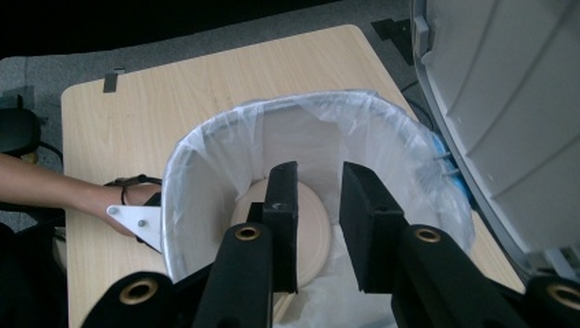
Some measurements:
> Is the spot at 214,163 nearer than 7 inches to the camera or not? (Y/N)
N
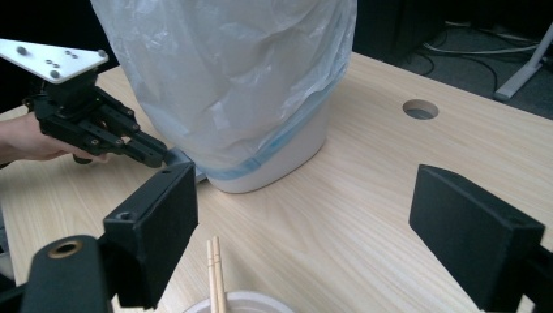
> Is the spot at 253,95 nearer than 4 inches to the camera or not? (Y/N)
N
